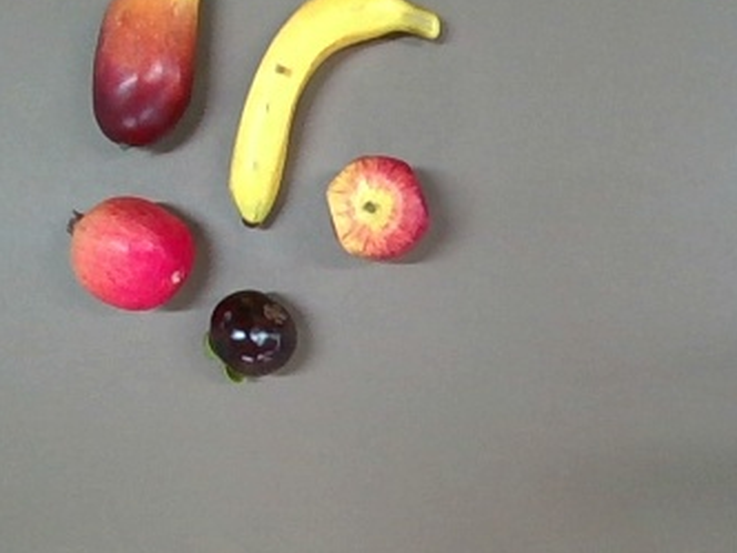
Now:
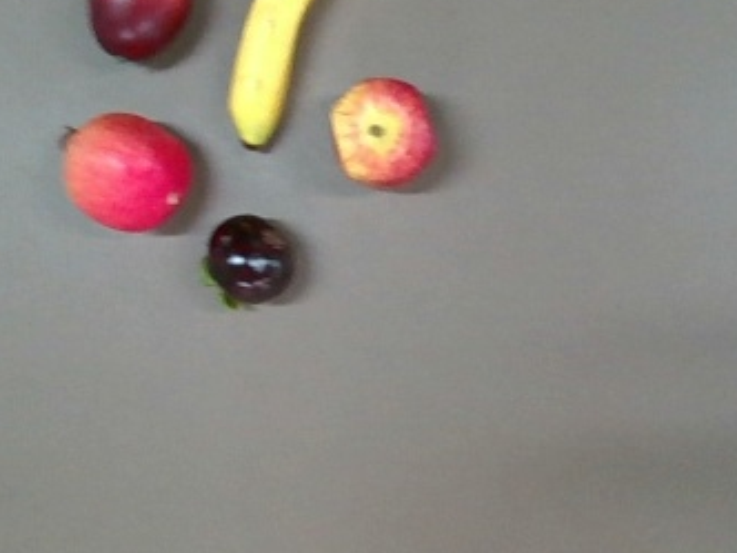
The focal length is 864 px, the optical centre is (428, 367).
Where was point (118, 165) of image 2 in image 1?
[122, 248]
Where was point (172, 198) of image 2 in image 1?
[175, 277]
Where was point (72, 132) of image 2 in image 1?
[78, 217]
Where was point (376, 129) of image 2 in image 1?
[370, 206]
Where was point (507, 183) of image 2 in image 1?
[501, 250]
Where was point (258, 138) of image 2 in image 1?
[257, 216]
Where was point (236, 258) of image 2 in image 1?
[238, 333]
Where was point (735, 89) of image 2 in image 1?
[721, 152]
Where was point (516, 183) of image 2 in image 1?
[510, 250]
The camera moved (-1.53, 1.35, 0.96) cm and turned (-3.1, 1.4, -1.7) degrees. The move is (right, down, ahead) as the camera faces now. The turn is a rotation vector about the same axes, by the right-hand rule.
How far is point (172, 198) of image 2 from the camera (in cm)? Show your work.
Match in image 1: (175, 277)
Lens distortion: small
Corrected for the turn = (175, 277) rotated by (3.1, -1.4, 1.7) degrees = (153, 221)
Shift in y = 221 - 198 = 23 px
Pixels from centre = 221 - 367 = -146 px
Depth = (focal length * move down - pixels from centre * move ahead) / shift = (864 * 1.35 - (-146) * 0.96) / 23 = (1166.4 - (-140.16)) / 23 = 1306.56 / 23 = 56.8 cm
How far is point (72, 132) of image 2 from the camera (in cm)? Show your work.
Match in image 1: (78, 217)
Lens distortion: small
Corrected for the turn = (78, 217) rotated by (3.1, -1.4, 1.7) degrees = (54, 156)
Shift in y = 156 - 132 = 24 px
Pixels from centre = 156 - 367 = -211 px
Depth = (focal length * move down - pixels from centre * move ahead) / shift = (864 * 1.35 - (-211) * 0.96) / 24 = (1166.4 - (-202.56)) / 24 = 1368.96 / 24 = 57.0 cm
